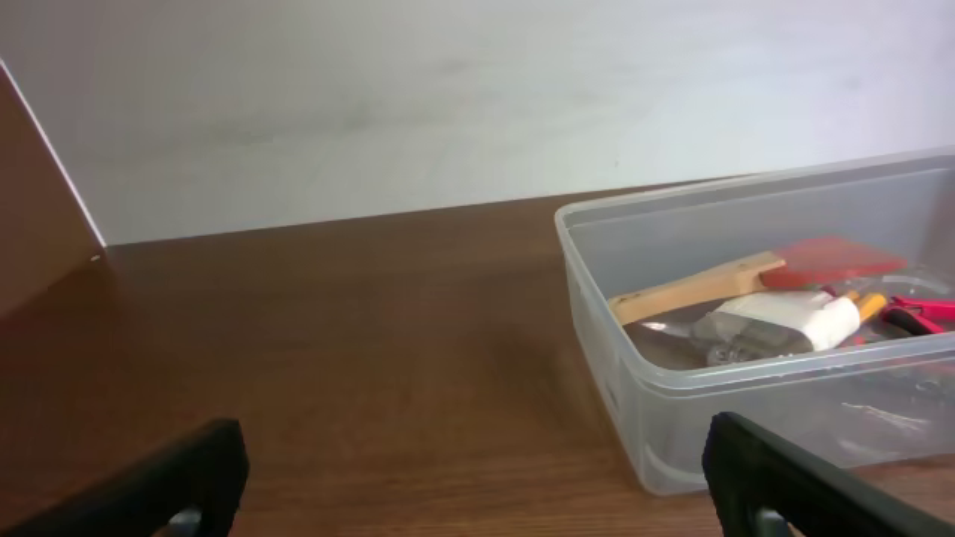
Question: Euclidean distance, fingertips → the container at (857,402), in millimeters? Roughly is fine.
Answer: 214 millimeters

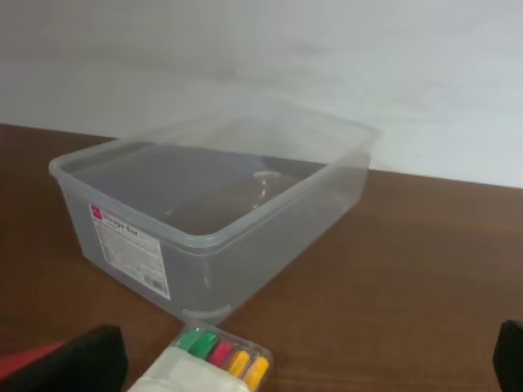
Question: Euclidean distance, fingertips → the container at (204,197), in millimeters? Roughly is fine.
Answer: 423 millimeters

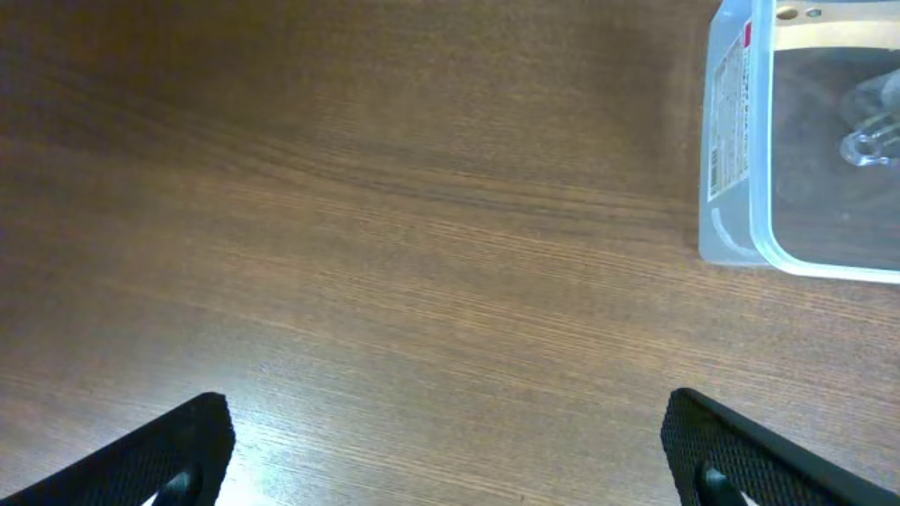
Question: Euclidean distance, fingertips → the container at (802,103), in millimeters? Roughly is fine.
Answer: 317 millimeters

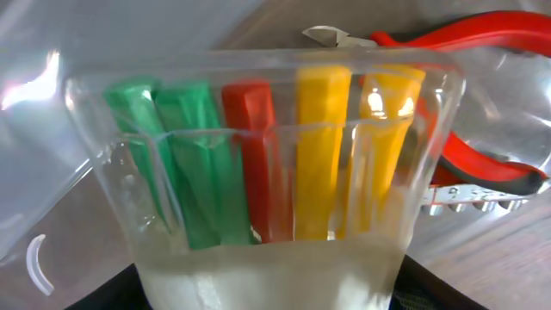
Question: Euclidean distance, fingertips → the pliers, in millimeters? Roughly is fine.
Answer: 125 millimeters

